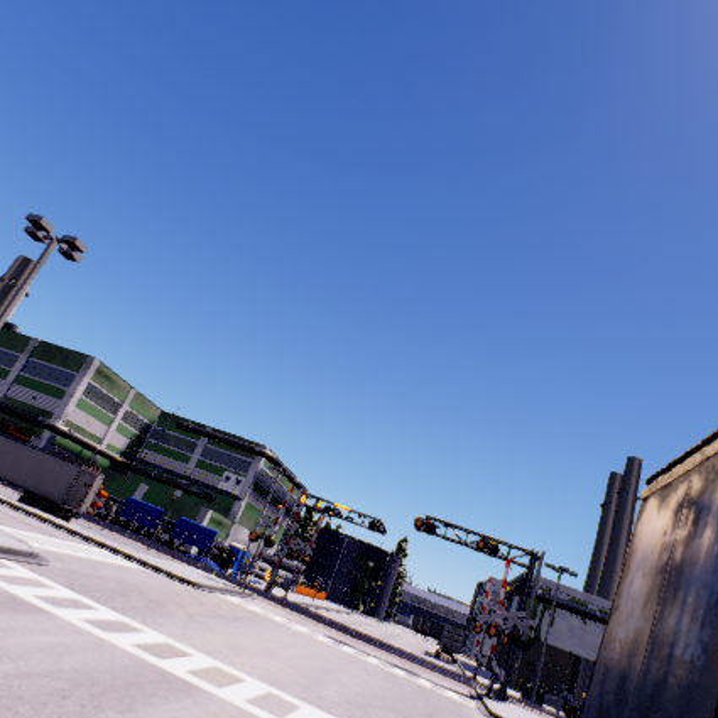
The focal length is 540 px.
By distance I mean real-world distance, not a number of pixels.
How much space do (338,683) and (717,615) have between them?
54.2 feet

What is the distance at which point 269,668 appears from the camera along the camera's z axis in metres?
14.6

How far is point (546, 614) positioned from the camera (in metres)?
53.8

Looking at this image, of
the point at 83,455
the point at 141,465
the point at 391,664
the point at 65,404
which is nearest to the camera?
the point at 391,664

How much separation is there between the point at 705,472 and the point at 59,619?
12013 mm

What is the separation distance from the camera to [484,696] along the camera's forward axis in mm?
28962

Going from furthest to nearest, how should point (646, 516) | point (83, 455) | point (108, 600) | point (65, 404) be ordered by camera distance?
point (83, 455)
point (65, 404)
point (108, 600)
point (646, 516)

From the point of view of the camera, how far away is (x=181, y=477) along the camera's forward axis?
6387cm

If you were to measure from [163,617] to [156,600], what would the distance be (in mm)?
2967

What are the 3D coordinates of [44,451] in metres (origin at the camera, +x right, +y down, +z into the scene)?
(-21.52, 6.45, 35.74)

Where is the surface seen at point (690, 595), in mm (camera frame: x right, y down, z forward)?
(2110, 1529, 3500)

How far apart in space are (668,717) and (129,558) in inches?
1176

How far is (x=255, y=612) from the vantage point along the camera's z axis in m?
27.7

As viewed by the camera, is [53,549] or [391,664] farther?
[391,664]

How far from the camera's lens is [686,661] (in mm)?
3192

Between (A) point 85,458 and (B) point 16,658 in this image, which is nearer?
(B) point 16,658

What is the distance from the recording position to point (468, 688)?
107 feet

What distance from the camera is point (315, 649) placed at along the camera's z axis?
22510mm

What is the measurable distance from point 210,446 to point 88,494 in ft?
111

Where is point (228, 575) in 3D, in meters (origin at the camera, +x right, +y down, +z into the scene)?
(-10.93, 18.10, 43.80)

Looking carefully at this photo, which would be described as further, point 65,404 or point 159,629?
point 65,404

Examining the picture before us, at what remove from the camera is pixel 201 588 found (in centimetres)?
2772

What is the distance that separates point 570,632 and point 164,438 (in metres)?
52.2
